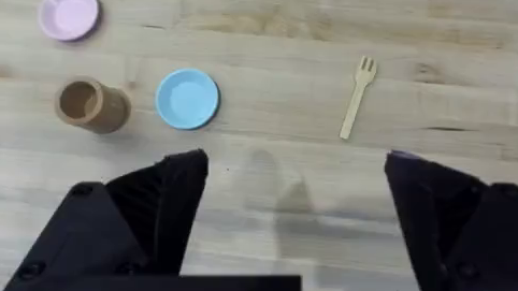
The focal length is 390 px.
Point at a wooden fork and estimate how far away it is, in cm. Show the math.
Location: (365, 74)
Edge pixels: (344, 139), (370, 58)
Apparent size = √((370 − 344)² + (139 − 58)²) = 85 px
Physical size ≈ 11.2 cm
Depth = focal length × physical size ÷ apparent size = 390 × 11.2 ÷ 85 = 51.4 cm
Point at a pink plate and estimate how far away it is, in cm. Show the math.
Location: (69, 8)
Edge pixels: (39, 13), (98, 13)
Apparent size = 98 − 39 = 59 px
Physical size ≈ 8.0 cm
Depth = focal length × physical size ÷ apparent size = 390 × 8.0 ÷ 59 = 52.9 cm
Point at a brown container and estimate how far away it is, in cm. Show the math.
Location: (92, 104)
Edge pixels: (85, 128), (99, 83)
Apparent size = √((99 − 85)² + (128 − 83)²) = 47 px
Physical size ≈ 5.4 cm
Depth = focal length × physical size ÷ apparent size = 390 × 5.4 ÷ 47 = 44.8 cm
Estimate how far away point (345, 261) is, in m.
0.463
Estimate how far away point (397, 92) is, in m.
0.499
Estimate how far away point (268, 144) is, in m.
0.491
